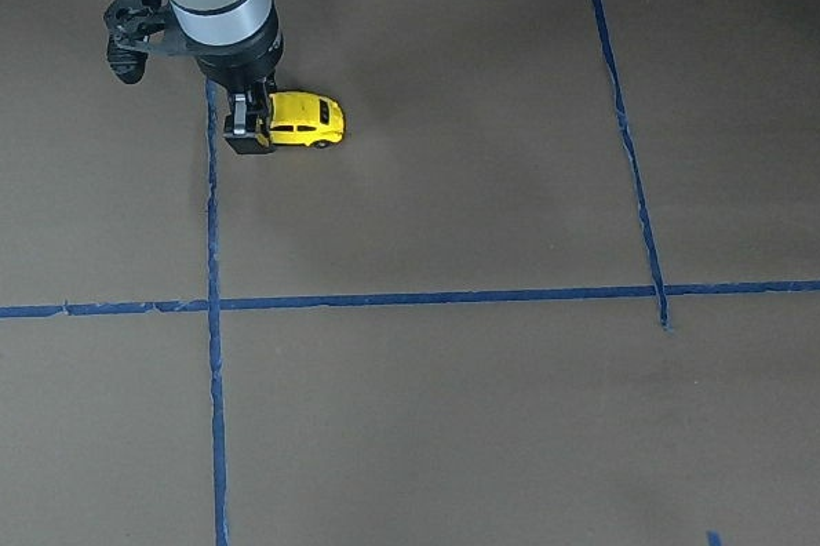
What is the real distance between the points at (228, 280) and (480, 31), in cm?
36.8
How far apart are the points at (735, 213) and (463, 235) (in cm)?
25.7
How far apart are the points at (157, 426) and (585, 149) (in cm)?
47.7
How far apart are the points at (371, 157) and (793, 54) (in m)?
0.455
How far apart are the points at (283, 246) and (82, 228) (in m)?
0.182
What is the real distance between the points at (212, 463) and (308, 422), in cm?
8.6
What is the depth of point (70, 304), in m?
0.827
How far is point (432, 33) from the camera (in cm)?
96.2
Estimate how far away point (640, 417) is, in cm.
80.9
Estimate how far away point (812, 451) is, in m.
0.807
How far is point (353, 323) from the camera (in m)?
0.833
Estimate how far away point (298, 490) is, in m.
0.773
